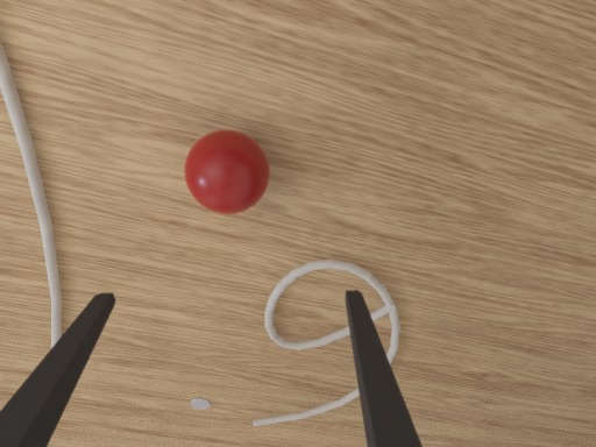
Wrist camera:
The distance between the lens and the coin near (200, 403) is 340 mm.
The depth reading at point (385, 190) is 220 mm.
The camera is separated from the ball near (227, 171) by 168 mm.
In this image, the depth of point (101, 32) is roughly 171 mm.
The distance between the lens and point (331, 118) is 195 mm.
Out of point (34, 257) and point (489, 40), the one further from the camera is point (34, 257).
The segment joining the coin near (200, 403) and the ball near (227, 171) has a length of 263 mm.
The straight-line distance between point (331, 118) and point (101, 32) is 116 mm.
